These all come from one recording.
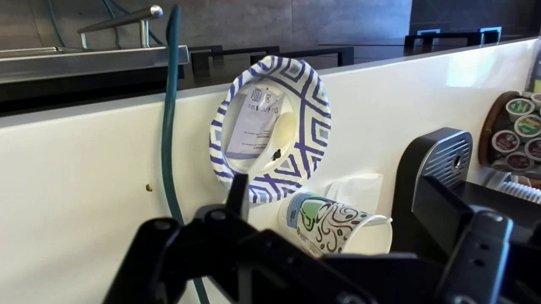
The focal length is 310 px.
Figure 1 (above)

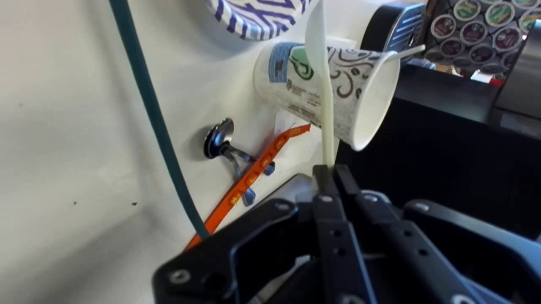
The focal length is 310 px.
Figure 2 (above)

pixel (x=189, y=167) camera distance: 27 cm
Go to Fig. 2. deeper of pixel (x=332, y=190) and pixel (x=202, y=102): pixel (x=202, y=102)
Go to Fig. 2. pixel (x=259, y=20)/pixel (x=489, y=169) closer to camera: pixel (x=259, y=20)
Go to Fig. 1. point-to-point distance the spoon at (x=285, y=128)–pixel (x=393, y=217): 33 cm
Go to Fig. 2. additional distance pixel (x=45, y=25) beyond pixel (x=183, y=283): 7 cm
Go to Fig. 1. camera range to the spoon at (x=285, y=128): 34 cm
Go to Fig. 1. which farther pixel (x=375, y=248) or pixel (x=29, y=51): pixel (x=29, y=51)
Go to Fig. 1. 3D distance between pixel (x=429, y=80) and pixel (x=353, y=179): 23 cm
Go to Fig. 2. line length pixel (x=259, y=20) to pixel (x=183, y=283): 20 cm
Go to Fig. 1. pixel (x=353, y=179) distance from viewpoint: 45 cm
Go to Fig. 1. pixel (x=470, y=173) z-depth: 73 cm
